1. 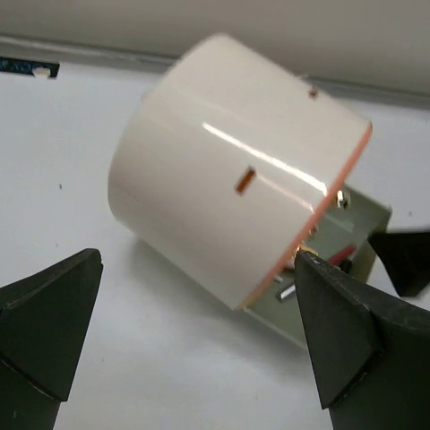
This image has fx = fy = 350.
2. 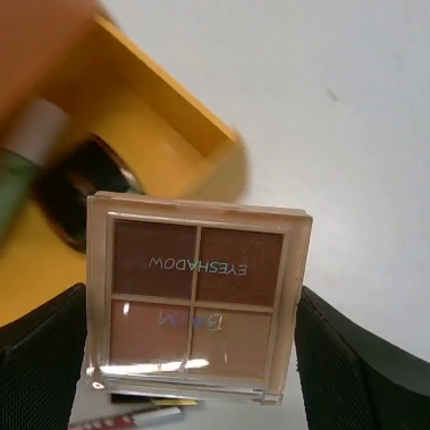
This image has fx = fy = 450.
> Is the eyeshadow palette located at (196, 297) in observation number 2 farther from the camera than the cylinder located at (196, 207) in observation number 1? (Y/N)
N.
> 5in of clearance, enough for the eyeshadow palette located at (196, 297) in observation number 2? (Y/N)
Y.
